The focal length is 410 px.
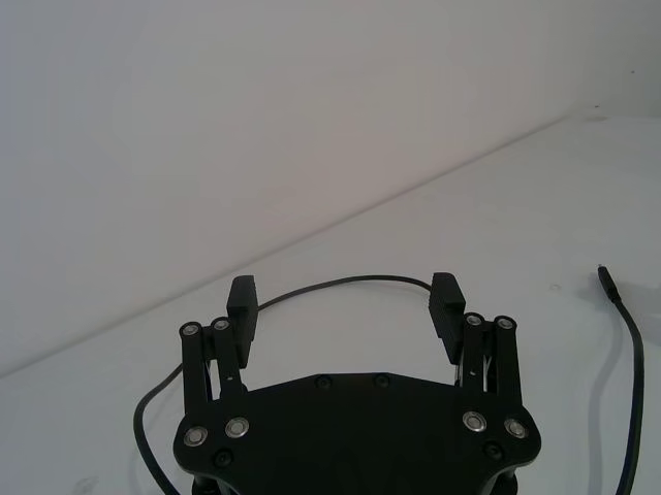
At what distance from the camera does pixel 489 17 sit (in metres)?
0.52

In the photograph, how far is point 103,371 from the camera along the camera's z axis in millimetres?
362

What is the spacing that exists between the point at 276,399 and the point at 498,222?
0.40 meters

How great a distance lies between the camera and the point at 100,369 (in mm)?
365

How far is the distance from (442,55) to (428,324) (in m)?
0.36

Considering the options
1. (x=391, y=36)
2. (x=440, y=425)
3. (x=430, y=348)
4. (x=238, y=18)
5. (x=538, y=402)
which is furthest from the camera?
(x=391, y=36)

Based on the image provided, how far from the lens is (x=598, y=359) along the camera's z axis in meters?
0.27

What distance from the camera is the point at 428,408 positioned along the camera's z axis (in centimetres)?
10.4

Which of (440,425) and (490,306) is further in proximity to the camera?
(490,306)

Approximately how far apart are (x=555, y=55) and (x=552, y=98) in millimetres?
71

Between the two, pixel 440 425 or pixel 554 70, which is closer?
pixel 440 425

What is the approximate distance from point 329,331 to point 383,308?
0.165ft

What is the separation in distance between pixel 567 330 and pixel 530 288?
5.3 cm

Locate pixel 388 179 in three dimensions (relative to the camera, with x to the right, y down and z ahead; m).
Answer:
(0.081, -0.094, 0.554)

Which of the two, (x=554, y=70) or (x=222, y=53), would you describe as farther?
(x=554, y=70)

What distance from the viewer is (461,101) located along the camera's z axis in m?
0.56

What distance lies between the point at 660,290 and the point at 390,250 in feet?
0.75

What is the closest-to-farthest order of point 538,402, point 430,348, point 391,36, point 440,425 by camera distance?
point 440,425, point 538,402, point 430,348, point 391,36

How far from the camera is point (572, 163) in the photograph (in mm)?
561

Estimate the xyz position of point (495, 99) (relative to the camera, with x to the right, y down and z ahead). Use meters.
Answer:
(0.246, -0.222, 0.599)

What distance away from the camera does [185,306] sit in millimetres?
436

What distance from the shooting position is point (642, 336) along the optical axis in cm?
28.5

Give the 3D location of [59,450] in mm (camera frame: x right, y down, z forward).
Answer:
(-202, 151, 301)
